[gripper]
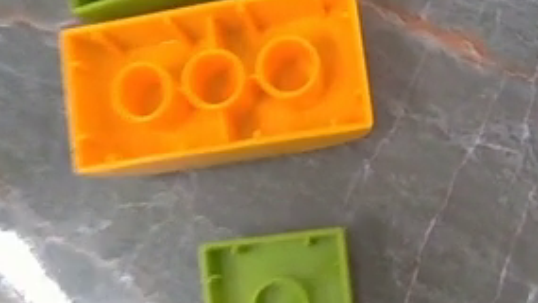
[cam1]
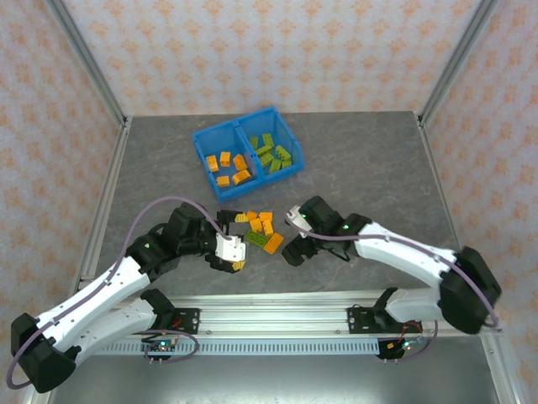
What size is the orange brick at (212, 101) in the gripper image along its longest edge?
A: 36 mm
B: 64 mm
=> B
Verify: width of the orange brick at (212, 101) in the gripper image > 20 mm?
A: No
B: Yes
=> B
